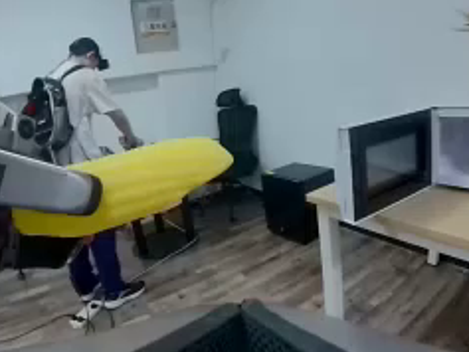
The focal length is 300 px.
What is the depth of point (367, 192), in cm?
70.1
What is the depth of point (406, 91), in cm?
154.2
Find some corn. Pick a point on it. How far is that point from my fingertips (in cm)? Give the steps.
Where the fingertips would meet: pixel (225, 297), depth: about 10.7 cm
Corn: pixel (113, 182), depth: about 17.1 cm
Forward = object depth - fingertip depth = 17.1 - 10.7 = 6.4 cm
Right of the fingertips: about -7.1 cm
Down from the fingertips: about -3.7 cm
Distance = sqrt(forward^2 + right^2 + down^2) = sqrt(6.4^2 + (-7.1)^2 + (-3.7)^2) = 10.2 cm
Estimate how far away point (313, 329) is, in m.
0.085
